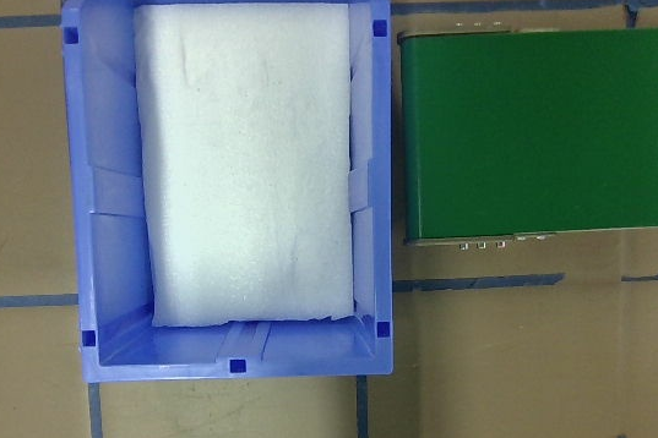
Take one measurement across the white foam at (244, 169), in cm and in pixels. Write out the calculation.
True size ≈ 25.5 cm
Opposite edges: (241, 4), (248, 320)
Apparent size = √((248 - 241)² + (320 - 4)²) = 316 px
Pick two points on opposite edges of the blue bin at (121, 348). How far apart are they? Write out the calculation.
True size ≈ 20.1 cm
Opposite edges: (72, 181), (388, 179)
Apparent size = √((388 - 72)² + (181 - 179)²) = 316 px
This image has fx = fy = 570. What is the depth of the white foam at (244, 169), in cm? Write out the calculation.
Distance from the camera = focal length × true size / apparent size = 570 × 25.5 / 316 = 46.0 cm
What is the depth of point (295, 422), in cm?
51.8
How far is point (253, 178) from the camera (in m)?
0.464
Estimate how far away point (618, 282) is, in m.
0.513
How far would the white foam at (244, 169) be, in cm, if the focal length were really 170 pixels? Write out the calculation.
Distance from the camera = focal length × true size / apparent size = 170 × 25.5 / 316 = 13.7 cm
